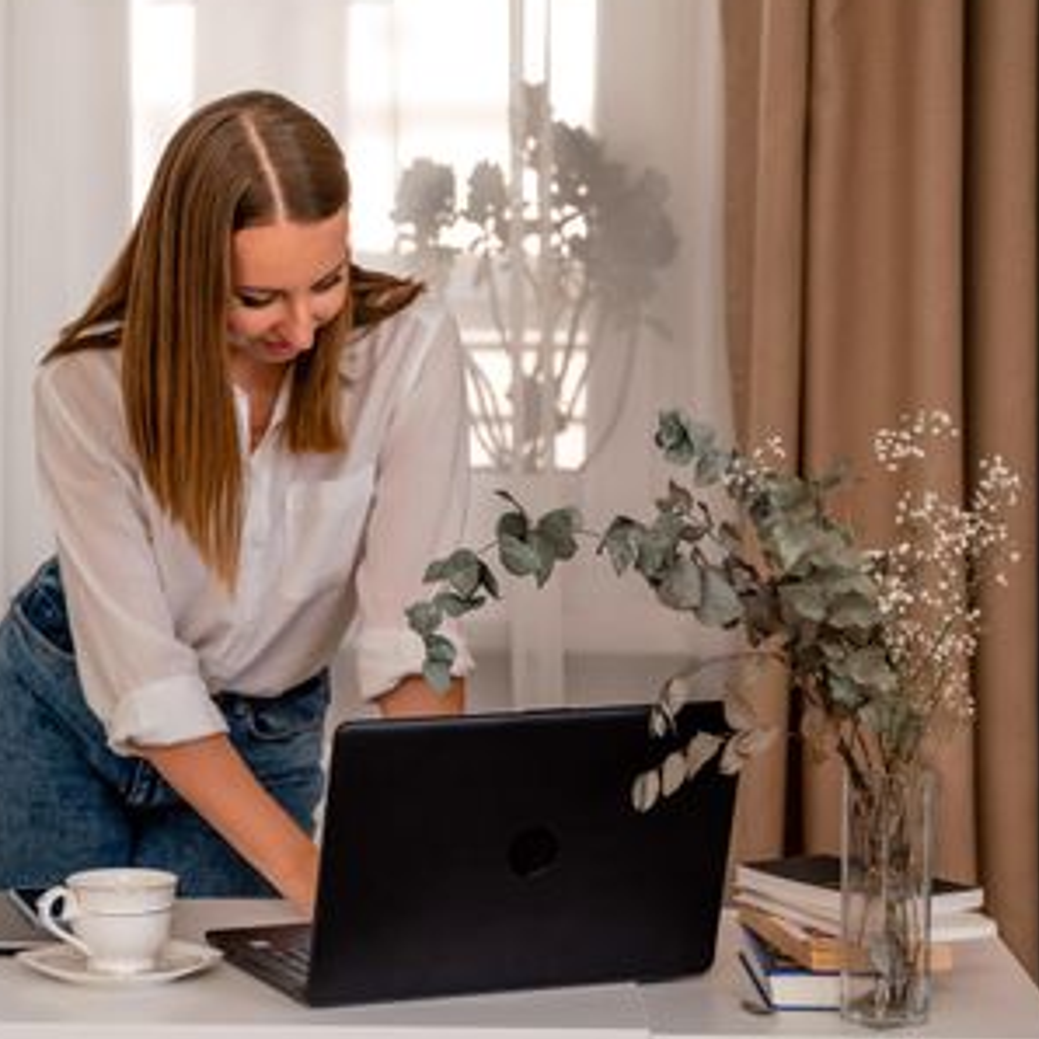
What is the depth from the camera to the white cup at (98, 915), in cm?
282.9
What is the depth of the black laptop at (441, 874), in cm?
276.2
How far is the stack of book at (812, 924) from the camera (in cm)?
286.3
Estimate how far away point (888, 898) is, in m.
2.758
